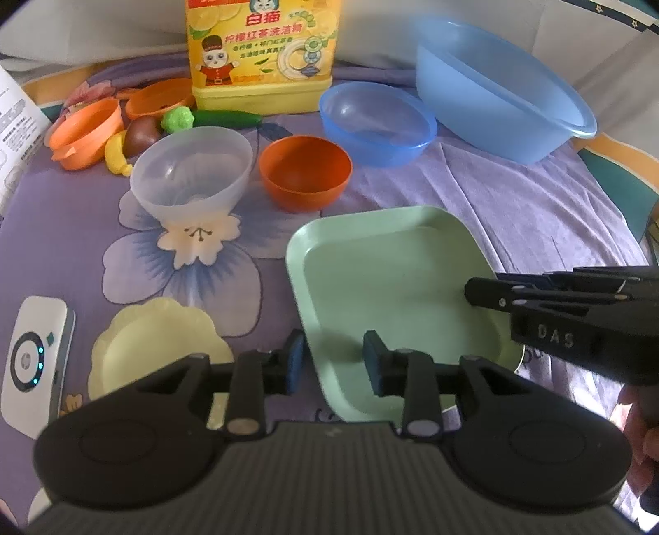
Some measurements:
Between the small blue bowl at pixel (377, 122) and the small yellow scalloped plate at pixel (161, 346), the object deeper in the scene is the small blue bowl.
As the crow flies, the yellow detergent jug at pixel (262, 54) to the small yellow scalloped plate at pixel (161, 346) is 258 mm.
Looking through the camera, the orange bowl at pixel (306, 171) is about 230 mm away.
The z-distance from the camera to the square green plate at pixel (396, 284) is 201 mm.
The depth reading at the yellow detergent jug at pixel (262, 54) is 231 mm.
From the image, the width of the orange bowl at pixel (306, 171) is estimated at 65 mm.
